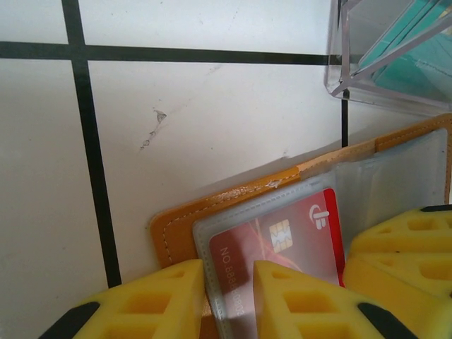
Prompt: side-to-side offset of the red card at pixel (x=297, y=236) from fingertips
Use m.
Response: Roughly 0.026 metres right.

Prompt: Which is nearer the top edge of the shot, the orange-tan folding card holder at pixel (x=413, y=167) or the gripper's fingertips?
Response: The orange-tan folding card holder at pixel (x=413, y=167) is closer to the top edge than the gripper's fingertips.

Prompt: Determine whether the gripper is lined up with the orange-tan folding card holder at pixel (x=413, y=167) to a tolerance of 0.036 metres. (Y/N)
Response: N

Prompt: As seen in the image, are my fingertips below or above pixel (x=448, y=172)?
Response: The fingertips appear below pixel (x=448, y=172) in the image.

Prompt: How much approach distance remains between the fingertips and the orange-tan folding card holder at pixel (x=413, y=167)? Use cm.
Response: 4.6 centimetres ahead.

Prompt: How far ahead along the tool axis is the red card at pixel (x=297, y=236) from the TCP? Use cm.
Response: I'd say 1.4 centimetres.

